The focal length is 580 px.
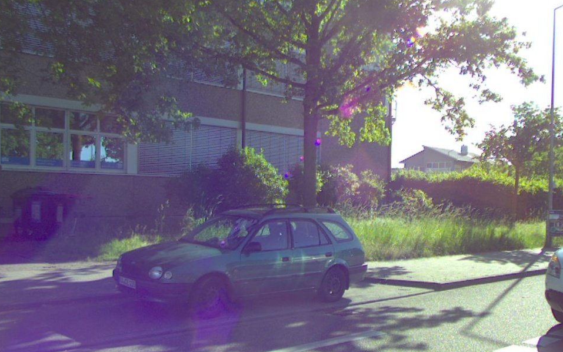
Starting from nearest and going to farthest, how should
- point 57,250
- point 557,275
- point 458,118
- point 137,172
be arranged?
1. point 557,275
2. point 57,250
3. point 458,118
4. point 137,172

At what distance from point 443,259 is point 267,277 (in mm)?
7935

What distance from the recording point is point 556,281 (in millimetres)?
7630

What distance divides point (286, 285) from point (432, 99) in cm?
1247

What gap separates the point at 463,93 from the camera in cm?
1915

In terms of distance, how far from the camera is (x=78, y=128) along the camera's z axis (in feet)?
67.0

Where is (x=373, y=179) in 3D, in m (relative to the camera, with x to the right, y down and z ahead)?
(4.29, 0.15, 27.74)

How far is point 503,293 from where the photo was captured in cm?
1040

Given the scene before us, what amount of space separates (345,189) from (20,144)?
47.4 feet

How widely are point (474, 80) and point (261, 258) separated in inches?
547

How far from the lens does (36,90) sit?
19.2 m

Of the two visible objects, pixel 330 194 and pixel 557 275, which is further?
pixel 330 194

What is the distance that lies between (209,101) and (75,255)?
42.7ft

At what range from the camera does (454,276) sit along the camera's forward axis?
11.8 metres

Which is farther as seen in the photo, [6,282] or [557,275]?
[6,282]

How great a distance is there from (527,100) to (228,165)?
539 inches

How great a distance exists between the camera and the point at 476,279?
11.9m

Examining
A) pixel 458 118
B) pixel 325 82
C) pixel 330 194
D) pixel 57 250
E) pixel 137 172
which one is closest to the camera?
pixel 57 250

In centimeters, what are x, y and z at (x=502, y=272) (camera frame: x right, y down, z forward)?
(472, 200, 1272)

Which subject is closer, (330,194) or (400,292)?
(400,292)

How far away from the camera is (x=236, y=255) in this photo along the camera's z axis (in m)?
7.91

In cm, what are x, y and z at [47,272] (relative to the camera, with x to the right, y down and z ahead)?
(-411, 162, 999)

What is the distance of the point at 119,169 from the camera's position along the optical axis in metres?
21.5
